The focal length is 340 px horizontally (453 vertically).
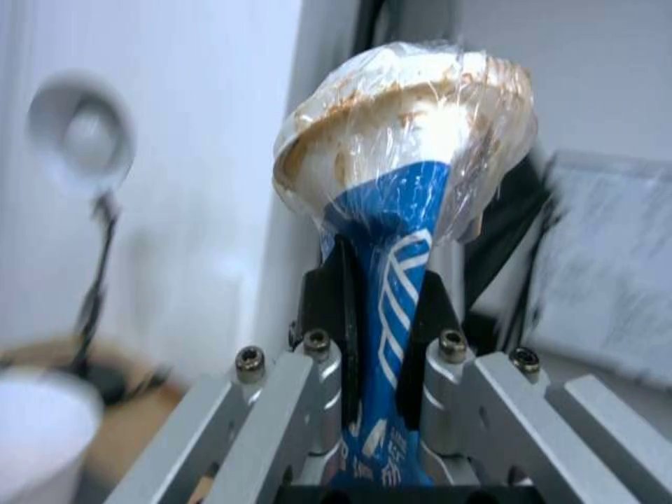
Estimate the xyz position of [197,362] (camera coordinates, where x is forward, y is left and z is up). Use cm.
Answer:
(73.9, 30.4, -18.3)

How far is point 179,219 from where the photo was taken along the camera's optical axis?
2.549 ft

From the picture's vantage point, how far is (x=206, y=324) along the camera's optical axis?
0.732 meters

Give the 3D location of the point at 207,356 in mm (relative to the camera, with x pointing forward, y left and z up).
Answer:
(729, 279, -170)

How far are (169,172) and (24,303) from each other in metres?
0.571

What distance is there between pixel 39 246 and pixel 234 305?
2.135 feet

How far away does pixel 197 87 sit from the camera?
76.7 centimetres

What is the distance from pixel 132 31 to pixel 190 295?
51.8cm

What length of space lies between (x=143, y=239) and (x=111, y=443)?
0.347m

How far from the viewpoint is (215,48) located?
0.755m

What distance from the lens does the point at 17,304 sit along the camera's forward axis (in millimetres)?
958

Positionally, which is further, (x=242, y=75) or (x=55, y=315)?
(x=55, y=315)

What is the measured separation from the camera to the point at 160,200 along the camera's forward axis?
0.797m

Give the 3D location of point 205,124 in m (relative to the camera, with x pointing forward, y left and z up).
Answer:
(0.758, 0.295, 0.212)

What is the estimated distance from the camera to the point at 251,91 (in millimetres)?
723

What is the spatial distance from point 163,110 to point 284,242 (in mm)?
367

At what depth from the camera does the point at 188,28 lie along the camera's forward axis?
78.2 centimetres

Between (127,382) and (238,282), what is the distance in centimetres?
30.7

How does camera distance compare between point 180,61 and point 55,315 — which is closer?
point 180,61

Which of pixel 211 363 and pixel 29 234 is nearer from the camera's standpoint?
pixel 211 363

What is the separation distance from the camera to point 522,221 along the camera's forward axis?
1115 millimetres
